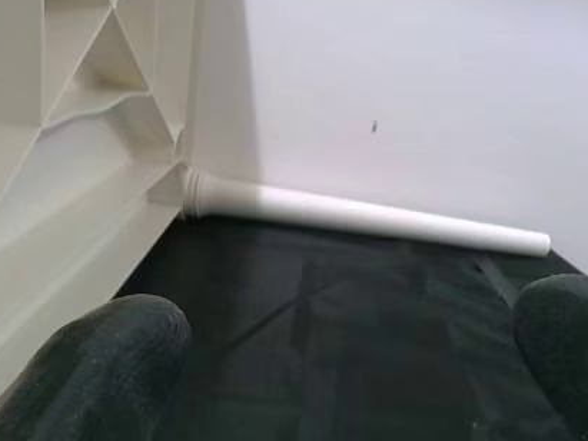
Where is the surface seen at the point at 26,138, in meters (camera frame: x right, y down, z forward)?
(-0.111, -0.034, 0.243)

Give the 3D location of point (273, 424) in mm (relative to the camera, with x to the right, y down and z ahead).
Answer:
(-12, 125, 347)

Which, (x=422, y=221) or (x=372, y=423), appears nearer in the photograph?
(x=372, y=423)

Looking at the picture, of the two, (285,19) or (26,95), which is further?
(285,19)

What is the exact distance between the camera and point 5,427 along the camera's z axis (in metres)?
0.062

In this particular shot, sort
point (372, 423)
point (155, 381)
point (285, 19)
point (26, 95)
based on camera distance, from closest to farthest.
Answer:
point (155, 381), point (26, 95), point (372, 423), point (285, 19)

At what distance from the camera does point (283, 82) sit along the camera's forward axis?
0.598 m

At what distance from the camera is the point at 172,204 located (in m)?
0.620

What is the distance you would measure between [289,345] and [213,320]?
0.209ft

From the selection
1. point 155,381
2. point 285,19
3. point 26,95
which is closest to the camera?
point 155,381

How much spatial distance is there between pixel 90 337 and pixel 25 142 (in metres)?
0.191

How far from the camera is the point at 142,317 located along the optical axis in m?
0.088

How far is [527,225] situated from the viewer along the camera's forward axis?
0.633 metres

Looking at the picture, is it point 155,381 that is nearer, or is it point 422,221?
point 155,381

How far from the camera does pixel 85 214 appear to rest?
0.381m

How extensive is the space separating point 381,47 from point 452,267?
238 mm

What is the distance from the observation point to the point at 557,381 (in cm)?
8.8

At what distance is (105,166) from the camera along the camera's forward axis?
0.451 m

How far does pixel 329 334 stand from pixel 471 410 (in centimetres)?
12.5

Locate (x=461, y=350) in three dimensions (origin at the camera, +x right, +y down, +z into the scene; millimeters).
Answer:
(137, 106, 465)

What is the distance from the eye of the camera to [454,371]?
433 mm

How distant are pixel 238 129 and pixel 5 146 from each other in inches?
14.94
